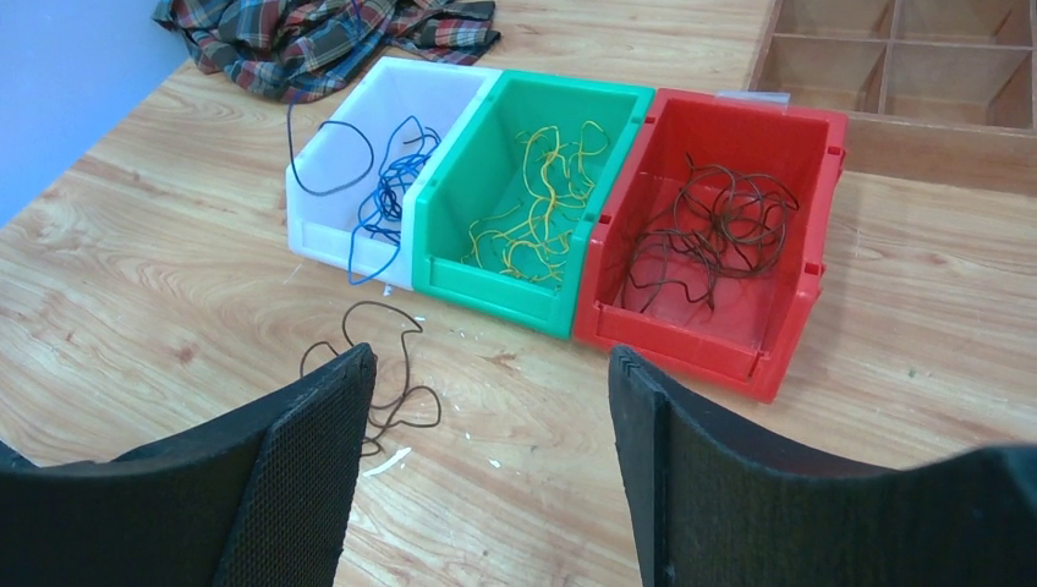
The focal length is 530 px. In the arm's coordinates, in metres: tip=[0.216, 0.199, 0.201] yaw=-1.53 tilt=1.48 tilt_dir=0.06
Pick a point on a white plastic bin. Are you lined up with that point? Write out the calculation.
White plastic bin: at (429, 91)
Spot straight below the gripper: (567, 509)
Error right in the image: about -0.091 m
Error up in the image: about 0.326 m
Image right, in the arm's axes = (cos(yaw), sin(yaw)) = (cos(-1.53), sin(-1.53)) = (0.041, -0.999)
Image up, in the arm's axes = (-sin(yaw), cos(yaw)) = (0.999, 0.041)
Move = error right * image right + error up * image up = -0.091 * (0.041, -0.999) + 0.326 * (0.999, 0.041) = (0.322, 0.104) m
New position = tip + move = (0.216, 0.199) + (0.322, 0.104) = (0.538, 0.303) m
Distance to move = sqrt(0.322^2 + 0.104^2) = 0.338 m
Lined up (within 0.02 m)? 0.338 >= 0.02, so no
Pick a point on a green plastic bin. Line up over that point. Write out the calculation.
Green plastic bin: at (516, 281)
Spot straight below the gripper: (567, 509)
Error right in the image: about -0.020 m
Error up in the image: about 0.130 m
Image right, in the arm's axes = (cos(yaw), sin(yaw)) = (cos(-1.53), sin(-1.53)) = (0.041, -0.999)
Image up, in the arm's axes = (-sin(yaw), cos(yaw)) = (0.999, 0.041)
Move = error right * image right + error up * image up = -0.020 * (0.041, -0.999) + 0.130 * (0.999, 0.041) = (0.129, 0.025) m
New position = tip + move = (0.216, 0.199) + (0.129, 0.025) = (0.345, 0.224) m
Distance to move = sqrt(0.129^2 + 0.025^2) = 0.131 m
Lined up already (within 0.02 m)? 0.131 >= 0.02, so no
